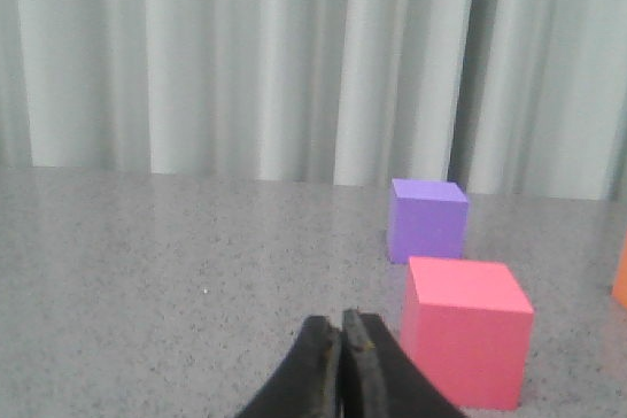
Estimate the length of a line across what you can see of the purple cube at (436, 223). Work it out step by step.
True size ≈ 6.4 cm
Edge pixels: (389, 220), (465, 225)
Apparent size = √((465 − 389)² + (225 − 220)²) = 76 px
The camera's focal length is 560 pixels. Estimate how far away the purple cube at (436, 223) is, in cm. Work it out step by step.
Distance from the camera = focal length × true size / apparent size = 560 × 6.4 / 76 = 47.2 cm
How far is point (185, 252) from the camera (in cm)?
48.1
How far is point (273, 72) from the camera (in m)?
0.665
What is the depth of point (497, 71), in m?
0.680
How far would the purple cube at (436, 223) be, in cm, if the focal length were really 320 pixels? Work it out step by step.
Distance from the camera = focal length × true size / apparent size = 320 × 6.4 / 76 = 26.9 cm
